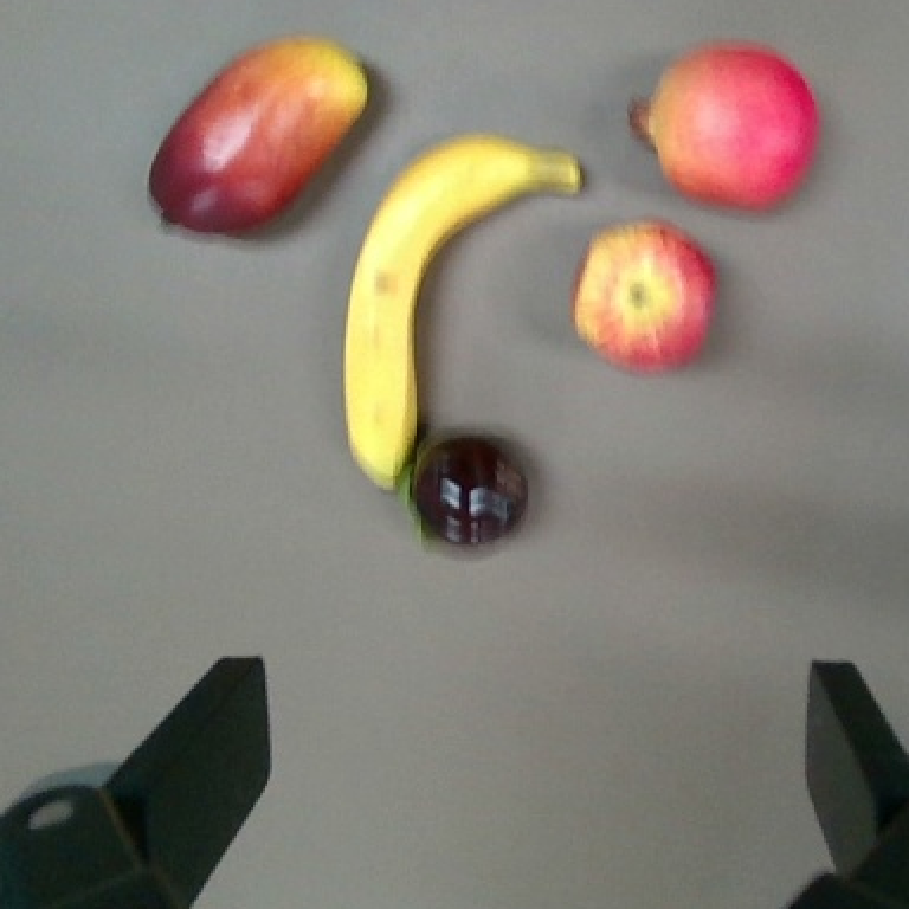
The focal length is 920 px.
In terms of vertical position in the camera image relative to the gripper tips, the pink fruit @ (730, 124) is further up.
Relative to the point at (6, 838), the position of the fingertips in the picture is higher.
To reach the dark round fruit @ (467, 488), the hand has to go left.
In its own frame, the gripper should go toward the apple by 3 centimeters right and 7 centimeters up.
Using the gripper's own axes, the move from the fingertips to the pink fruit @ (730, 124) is 7 centimeters right, 15 centimeters up and 25 centimeters forward.
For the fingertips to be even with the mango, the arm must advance 28 centimeters.
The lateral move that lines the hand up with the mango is 15 centimeters left.
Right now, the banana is 31 centimeters from the gripper tips.
